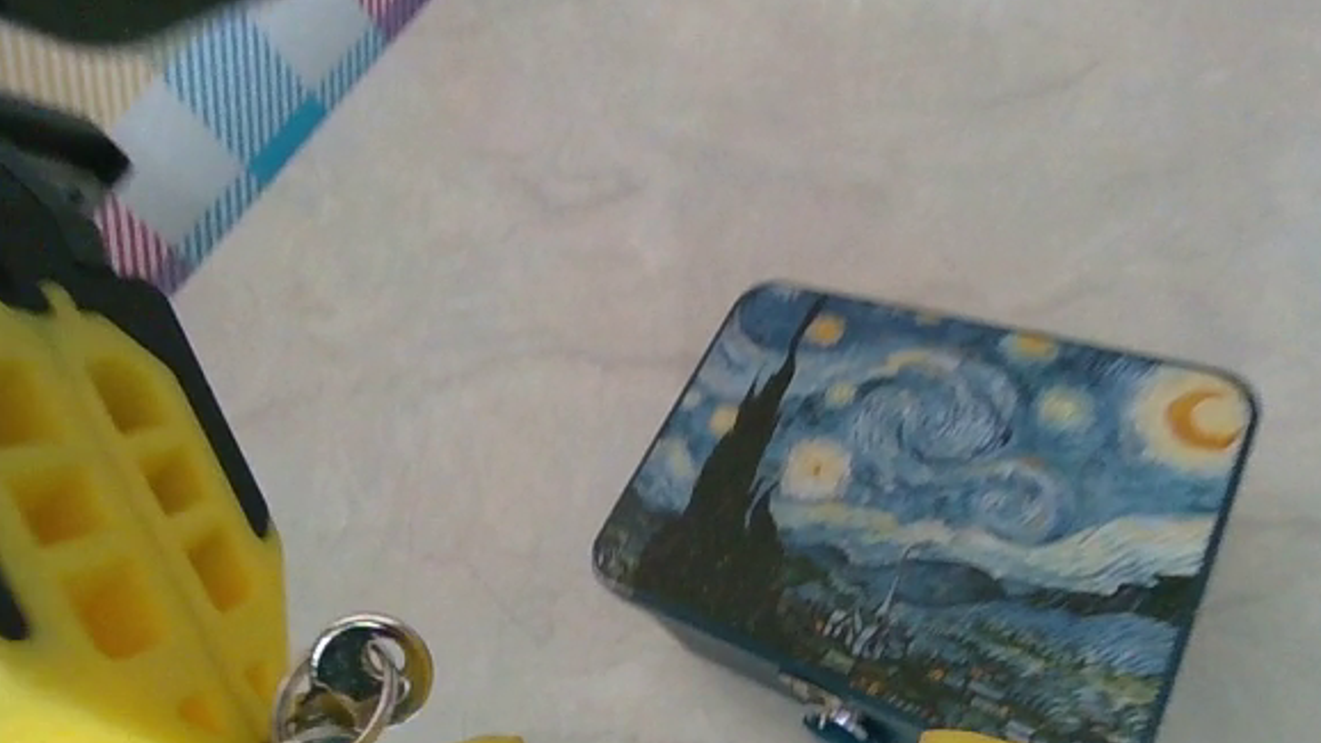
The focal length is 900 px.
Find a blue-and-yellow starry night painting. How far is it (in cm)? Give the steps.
Position in the image: (961, 517)
Endpoints: (666, 423), (1200, 590)
Apparent size = sqrt((1200 - 666)^2 + (590 - 423)^2) = 560 px
Physical size: about 17.1 cm
Distance from the camera = focal length * physical size / apparent size = 900 * 17.1 / 560 = 27.5 cm
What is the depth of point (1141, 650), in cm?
22.7
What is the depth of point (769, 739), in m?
0.324
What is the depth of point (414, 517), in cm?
43.8
